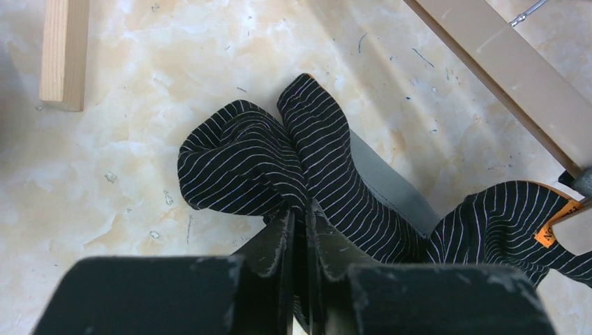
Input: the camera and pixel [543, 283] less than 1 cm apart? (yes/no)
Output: No
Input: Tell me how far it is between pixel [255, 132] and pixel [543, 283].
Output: approx 157 mm
